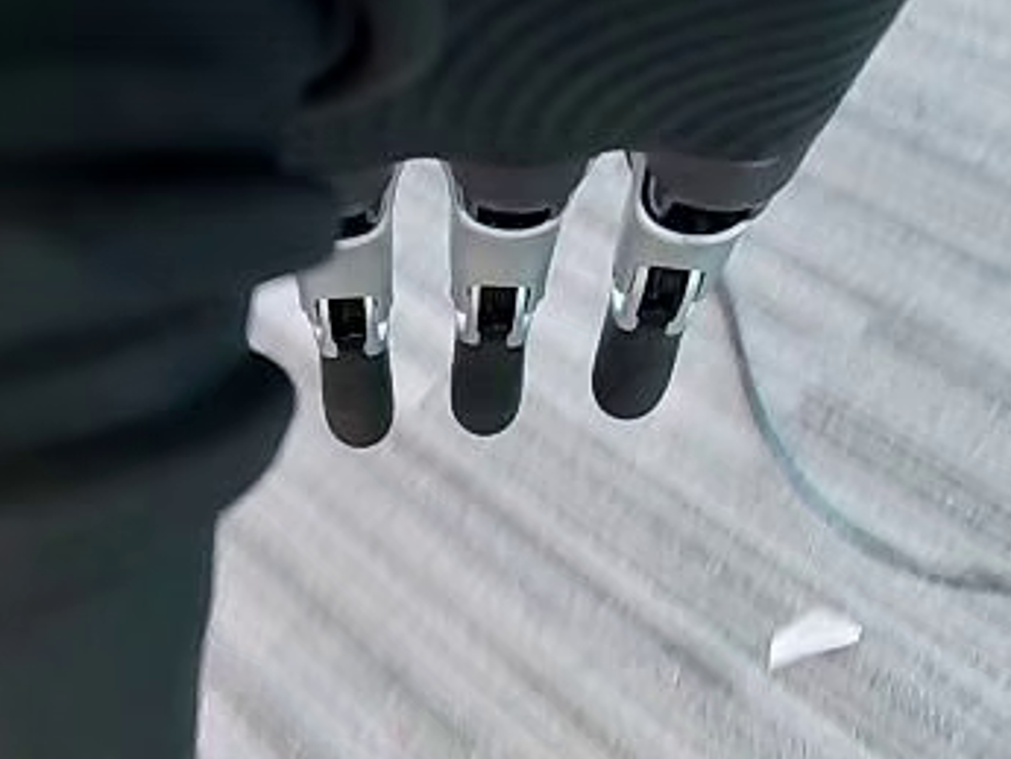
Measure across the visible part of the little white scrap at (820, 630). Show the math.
Real size ≈ 4.9 cm
Edge pixels: (769, 649), (852, 620)
Apparent size = sqrt((852 - 769)^2 + (649 - 620)^2) = 88 px
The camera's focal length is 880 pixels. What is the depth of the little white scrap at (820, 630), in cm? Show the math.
Depth = focal length * real size / apparent size = 880 * 4.9 / 88 = 49.0 cm
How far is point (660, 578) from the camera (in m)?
0.549
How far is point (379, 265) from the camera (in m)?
0.151
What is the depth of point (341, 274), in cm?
14.8
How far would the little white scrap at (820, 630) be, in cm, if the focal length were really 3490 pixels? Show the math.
Depth = focal length * real size / apparent size = 3490 * 4.9 / 88 = 194.3 cm
